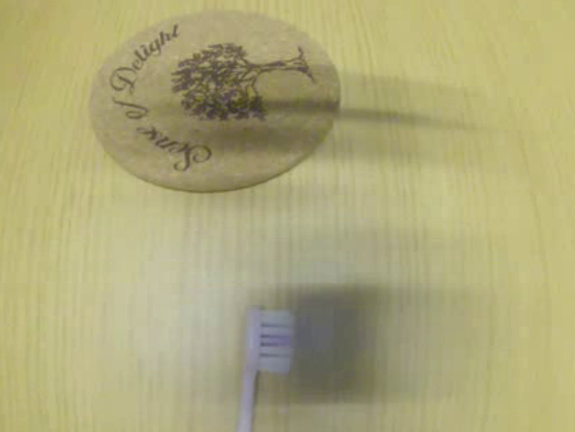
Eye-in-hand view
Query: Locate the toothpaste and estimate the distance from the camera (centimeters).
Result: no toothpaste visible
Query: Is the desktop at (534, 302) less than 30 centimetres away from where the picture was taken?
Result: yep
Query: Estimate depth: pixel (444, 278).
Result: ~16.4 centimetres
